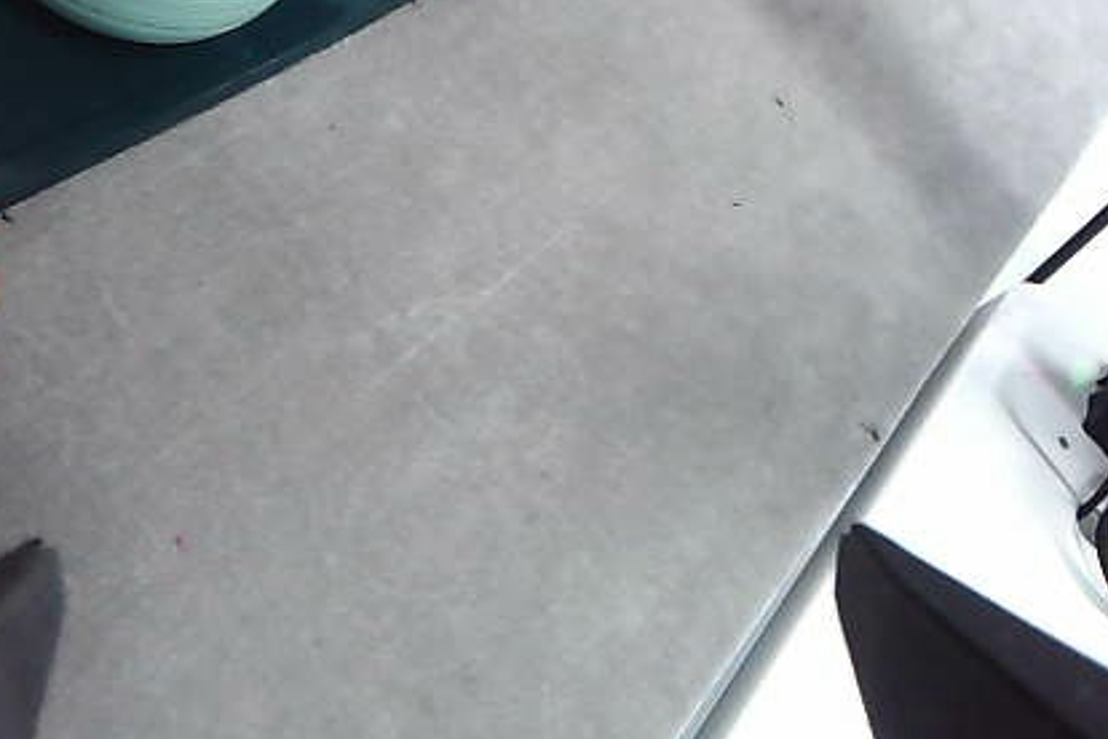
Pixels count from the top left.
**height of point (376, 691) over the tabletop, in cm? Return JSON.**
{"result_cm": 0.0}

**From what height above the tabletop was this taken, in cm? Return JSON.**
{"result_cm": 33.3}

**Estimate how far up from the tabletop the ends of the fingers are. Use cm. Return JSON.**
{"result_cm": 22.4}

